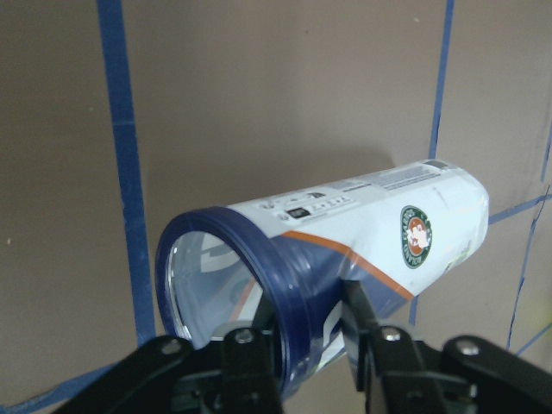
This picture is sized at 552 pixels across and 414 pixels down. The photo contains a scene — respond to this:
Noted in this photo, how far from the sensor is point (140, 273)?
18.8 centimetres

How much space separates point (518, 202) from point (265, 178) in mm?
347

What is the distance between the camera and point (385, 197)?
0.629ft

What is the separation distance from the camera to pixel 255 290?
0.178 m

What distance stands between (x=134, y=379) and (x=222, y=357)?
0.021 metres

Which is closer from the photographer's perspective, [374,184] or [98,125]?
[98,125]

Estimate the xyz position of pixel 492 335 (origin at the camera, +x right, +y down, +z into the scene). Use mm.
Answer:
(251, 157, 484)

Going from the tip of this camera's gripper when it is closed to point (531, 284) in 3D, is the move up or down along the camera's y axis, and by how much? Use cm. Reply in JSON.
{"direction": "down", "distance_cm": 6.5}

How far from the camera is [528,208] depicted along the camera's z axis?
46.3 cm

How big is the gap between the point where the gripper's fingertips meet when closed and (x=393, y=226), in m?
0.053

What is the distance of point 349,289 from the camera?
146mm

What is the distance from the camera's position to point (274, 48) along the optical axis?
8.09 inches

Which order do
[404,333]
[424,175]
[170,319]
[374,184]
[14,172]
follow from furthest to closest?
[424,175] > [374,184] > [170,319] > [14,172] > [404,333]

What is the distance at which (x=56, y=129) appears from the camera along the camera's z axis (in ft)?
0.505

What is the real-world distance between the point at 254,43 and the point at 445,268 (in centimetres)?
15.3

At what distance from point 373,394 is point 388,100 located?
0.699ft

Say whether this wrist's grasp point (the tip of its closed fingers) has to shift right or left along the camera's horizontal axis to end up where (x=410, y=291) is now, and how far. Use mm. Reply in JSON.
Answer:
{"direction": "right", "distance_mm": 49}

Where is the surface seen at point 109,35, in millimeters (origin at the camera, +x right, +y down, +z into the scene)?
(-68, -67, 158)

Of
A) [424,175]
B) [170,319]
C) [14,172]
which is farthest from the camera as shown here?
[424,175]

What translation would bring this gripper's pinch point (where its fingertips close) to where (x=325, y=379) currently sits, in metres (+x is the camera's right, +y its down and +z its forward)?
(0.020, 0.089, 0.138)

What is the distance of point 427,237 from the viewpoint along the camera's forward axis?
0.194 metres

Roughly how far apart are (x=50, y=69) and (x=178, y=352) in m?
0.114

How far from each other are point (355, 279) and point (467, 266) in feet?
0.942

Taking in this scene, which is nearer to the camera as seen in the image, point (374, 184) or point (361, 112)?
point (374, 184)

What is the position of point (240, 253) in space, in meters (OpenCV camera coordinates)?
(-0.015, 0.016, 0.136)

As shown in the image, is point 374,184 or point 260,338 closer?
point 260,338

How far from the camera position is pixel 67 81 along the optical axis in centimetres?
15.2
